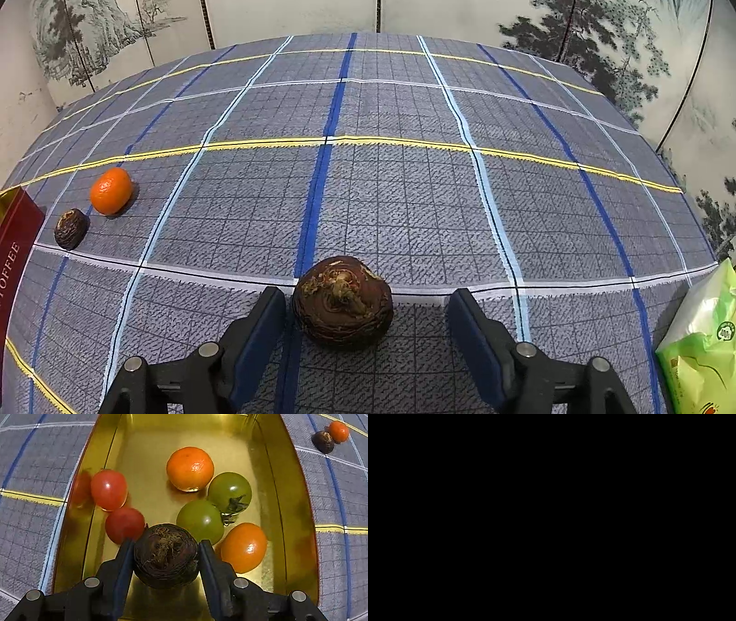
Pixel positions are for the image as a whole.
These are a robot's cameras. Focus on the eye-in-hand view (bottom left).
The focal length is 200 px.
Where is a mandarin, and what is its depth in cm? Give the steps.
Position in the image: (190, 468)
Endpoints: (167, 477), (212, 462)
Span in pixels = √((212 - 167)² + (477 - 462)²) = 47 px
Real span ≈ 4.0 cm
Depth = focal length · real span / span in pixels = 200 · 4.0 / 47 = 17.0 cm
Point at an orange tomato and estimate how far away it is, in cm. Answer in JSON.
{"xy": [244, 547], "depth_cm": 12.9}
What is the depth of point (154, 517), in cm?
17.2
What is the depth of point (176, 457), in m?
0.166
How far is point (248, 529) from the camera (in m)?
0.136
